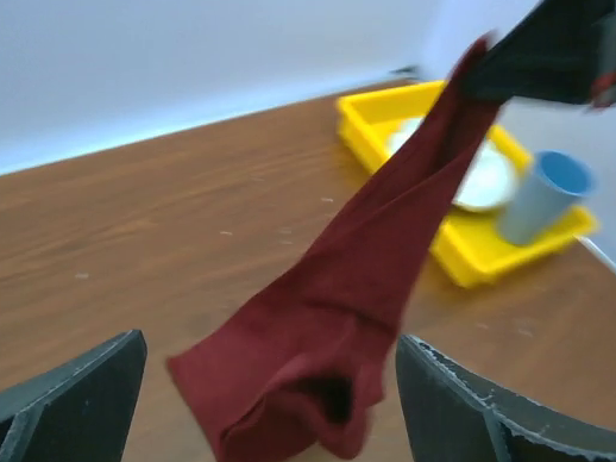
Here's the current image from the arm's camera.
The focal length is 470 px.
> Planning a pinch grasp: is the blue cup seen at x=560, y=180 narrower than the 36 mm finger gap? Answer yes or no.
No
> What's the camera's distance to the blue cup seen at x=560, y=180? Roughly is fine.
66 cm
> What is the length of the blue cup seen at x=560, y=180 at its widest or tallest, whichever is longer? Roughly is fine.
14 cm
